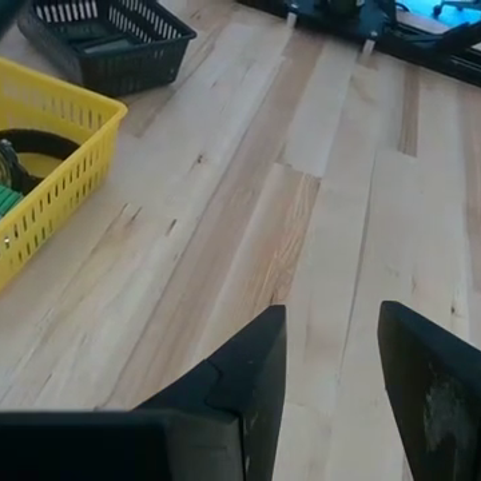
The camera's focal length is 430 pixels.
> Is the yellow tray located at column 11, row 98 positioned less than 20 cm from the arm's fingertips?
No.
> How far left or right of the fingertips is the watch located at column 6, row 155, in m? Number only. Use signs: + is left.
+0.192
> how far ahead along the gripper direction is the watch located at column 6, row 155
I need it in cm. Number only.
17.2
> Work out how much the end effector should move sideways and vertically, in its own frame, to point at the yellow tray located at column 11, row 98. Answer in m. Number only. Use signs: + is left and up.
+0.212, +0.049
